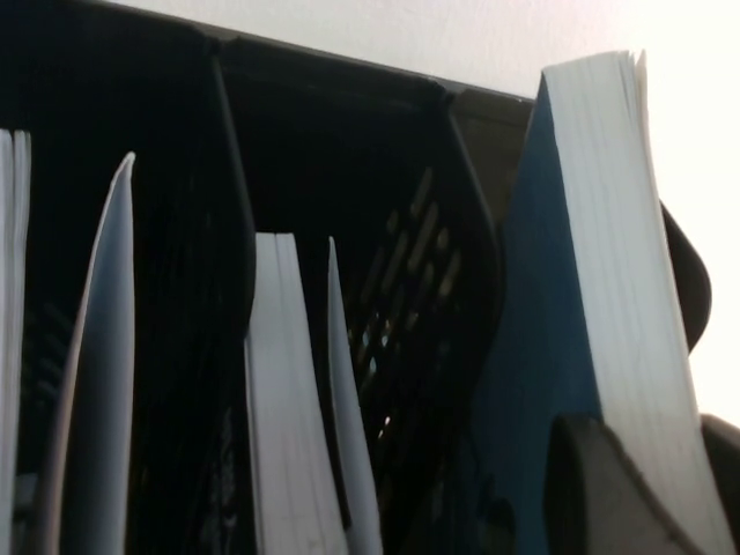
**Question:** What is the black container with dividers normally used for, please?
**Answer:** Keeping books or papers organized

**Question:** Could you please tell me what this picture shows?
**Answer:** It shows a close view of a black holder with compartments containing books or booklets and thin sheet-like items, with a gripper at the lower right.

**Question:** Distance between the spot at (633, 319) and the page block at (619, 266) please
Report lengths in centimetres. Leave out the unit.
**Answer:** 0.9

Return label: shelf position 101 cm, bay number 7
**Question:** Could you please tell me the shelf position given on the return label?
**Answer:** 101 cm

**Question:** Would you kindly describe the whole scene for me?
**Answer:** A black organizer with dividers and slotted openings holds several pale stacks of pages and thin, upright items. On the right, a thick item with a blue side and pale page edges stands between dark gripper fingers. The background beyond the organizer is bright and white.

